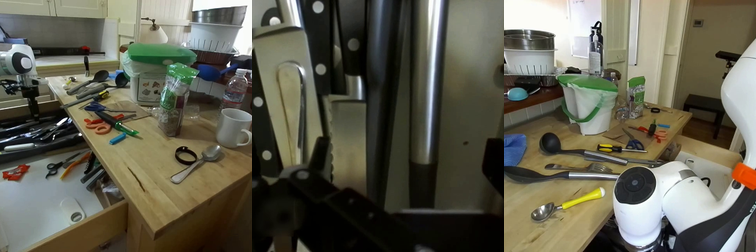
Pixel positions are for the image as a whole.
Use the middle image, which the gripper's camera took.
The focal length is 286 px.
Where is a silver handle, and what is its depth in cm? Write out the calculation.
Pixel: (427, 72)
Opposite edges: (411, 90), (442, 91)
Apparent size = sqrt((442 - 411)^2 + (91 - 90)^2) = 31 px
True size ≈ 1.8 cm
Depth = focal length * true size / apparent size = 286 * 1.8 / 31 = 16.6 cm
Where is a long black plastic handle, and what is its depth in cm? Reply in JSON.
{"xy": [384, 72], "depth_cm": 17.9}
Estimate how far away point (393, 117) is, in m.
0.205
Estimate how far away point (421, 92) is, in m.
0.174
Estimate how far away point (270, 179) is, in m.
0.210
